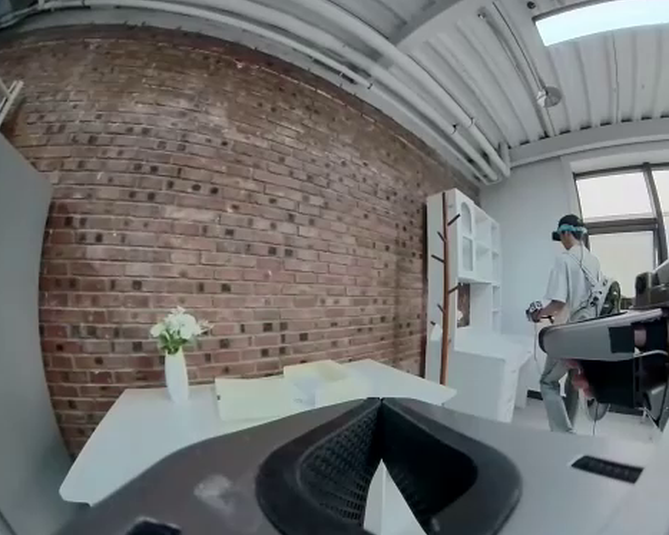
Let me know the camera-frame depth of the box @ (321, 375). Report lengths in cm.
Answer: 93.8 cm
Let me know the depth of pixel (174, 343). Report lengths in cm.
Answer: 60.2 cm
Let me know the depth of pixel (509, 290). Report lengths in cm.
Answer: 187.0 cm
